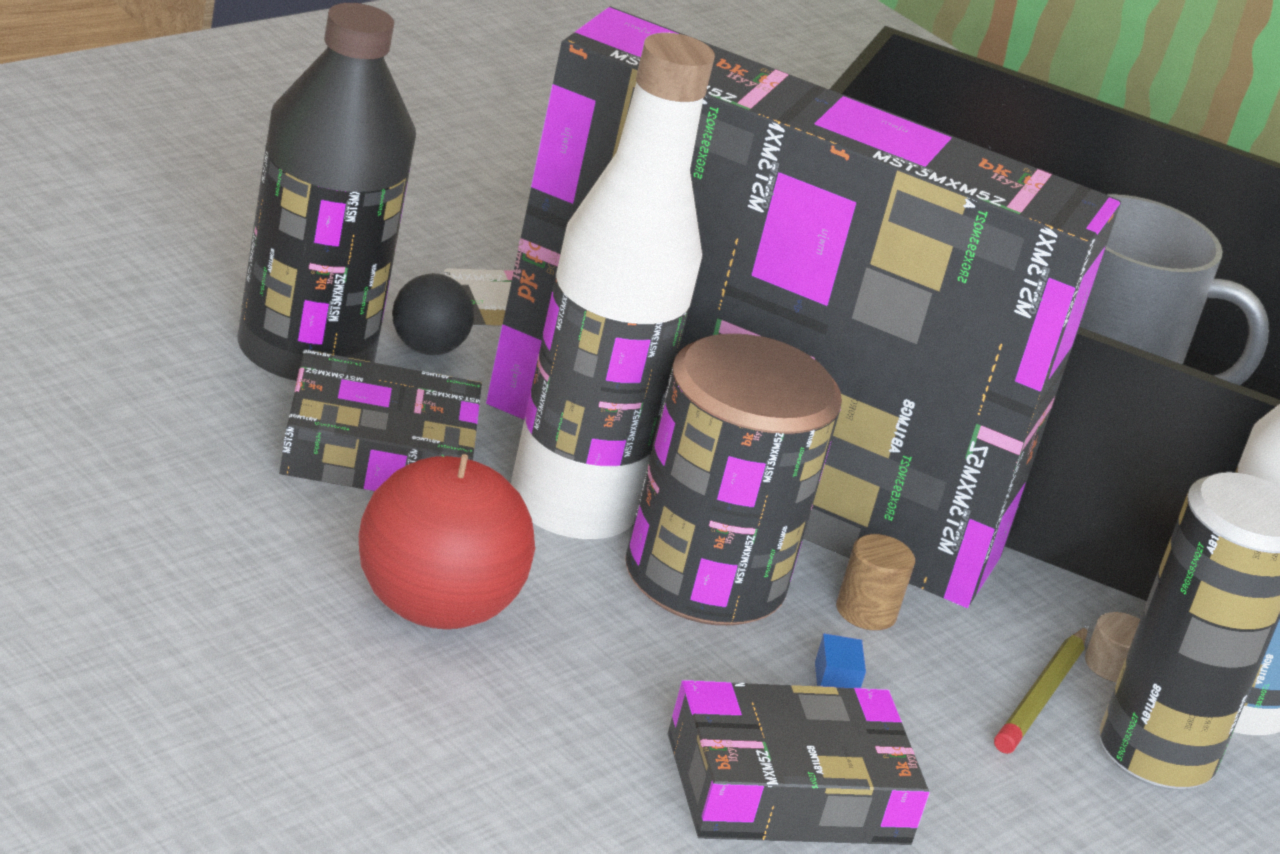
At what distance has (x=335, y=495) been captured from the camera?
1242 mm

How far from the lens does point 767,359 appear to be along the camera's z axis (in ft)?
3.937

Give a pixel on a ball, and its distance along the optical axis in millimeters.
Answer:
(433, 314), 1331 millimeters

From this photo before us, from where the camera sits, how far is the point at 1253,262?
1.483 meters

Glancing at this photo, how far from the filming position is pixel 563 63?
1.233 meters

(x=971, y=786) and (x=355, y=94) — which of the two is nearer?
(x=971, y=786)

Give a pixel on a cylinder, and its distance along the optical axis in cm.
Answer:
(1111,644), 123.6 cm

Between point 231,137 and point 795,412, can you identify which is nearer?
point 795,412

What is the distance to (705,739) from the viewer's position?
1.101 meters

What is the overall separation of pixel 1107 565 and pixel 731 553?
8.35 inches

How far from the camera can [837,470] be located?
1265mm

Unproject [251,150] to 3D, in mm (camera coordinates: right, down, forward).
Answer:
(-209, -149, 1494)

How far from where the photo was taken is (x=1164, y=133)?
1.469 m

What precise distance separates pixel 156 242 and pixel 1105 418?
0.479 metres

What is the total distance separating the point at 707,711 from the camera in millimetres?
1117

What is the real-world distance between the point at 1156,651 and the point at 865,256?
212 millimetres

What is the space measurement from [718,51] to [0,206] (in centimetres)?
38.6

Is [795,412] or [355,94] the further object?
[355,94]

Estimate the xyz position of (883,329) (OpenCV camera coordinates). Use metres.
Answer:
(0.107, -0.043, 1.224)
